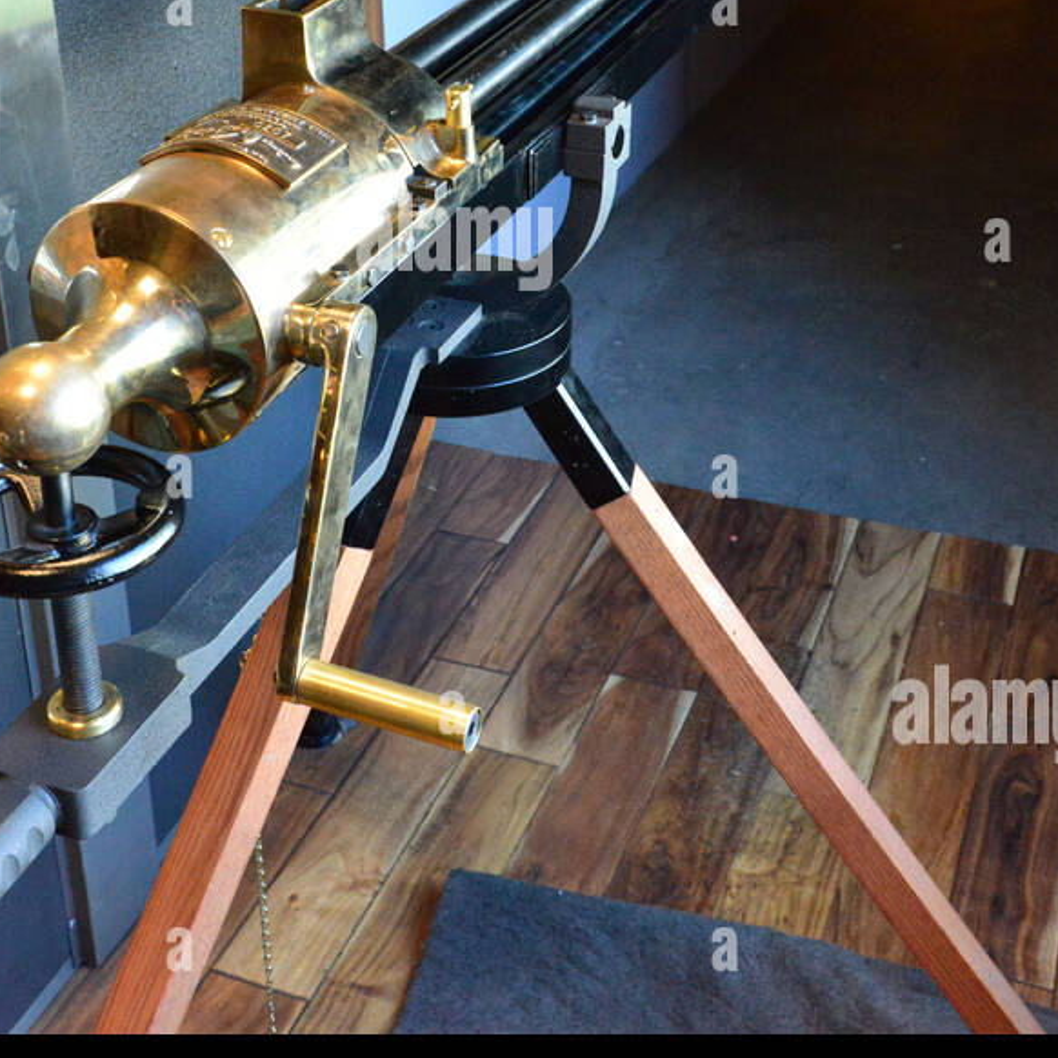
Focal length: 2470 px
Query: Find which of the wooden tripod at (698, 624) and the engraved brass plate at (257, 140) lies farther from the camera.
Result: It would be the wooden tripod.
Query: Please report the distance between the lens and the black mat on floor at (649, 975). Round it.
Result: 2.4 m from the camera.
Query: Find the real distance, not the image one, between the engraved brass plate at (257, 140) and the black mat on floor at (649, 975). Round it.
Result: Around 1.2 m, point to point.
